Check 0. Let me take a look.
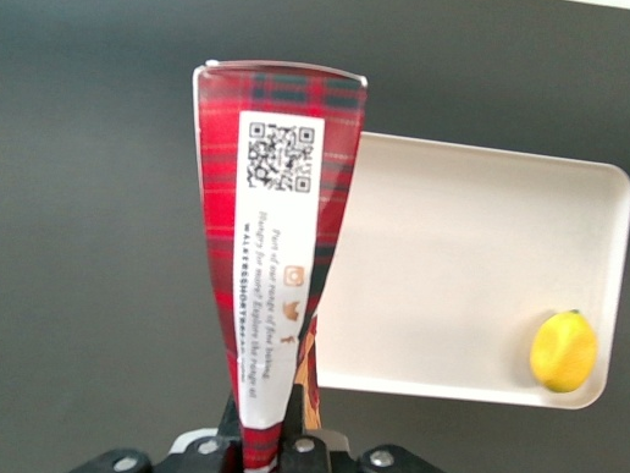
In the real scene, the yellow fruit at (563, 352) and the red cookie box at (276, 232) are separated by 47.8 centimetres, point to point.
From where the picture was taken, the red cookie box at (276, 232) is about 10.0 centimetres away.
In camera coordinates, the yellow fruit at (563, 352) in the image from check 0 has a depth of 48.3 centimetres.
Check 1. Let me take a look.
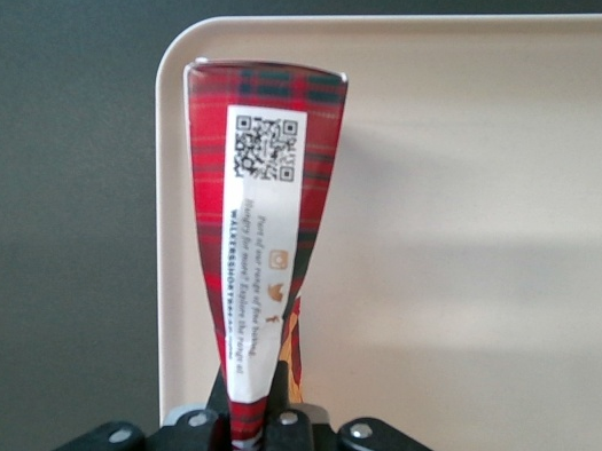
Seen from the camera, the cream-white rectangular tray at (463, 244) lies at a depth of 23.2 centimetres.
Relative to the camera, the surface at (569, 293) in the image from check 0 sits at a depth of 52.4 centimetres.
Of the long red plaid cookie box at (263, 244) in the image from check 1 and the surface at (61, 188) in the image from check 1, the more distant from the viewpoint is the surface at (61, 188) in the image from check 1.
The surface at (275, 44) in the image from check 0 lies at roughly 49.0 centimetres from the camera.
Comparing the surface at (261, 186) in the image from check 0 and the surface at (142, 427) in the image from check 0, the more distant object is the surface at (142, 427) in the image from check 0.
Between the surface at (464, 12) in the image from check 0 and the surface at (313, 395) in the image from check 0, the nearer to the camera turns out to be the surface at (313, 395) in the image from check 0.
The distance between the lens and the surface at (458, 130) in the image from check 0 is 50.9 centimetres.
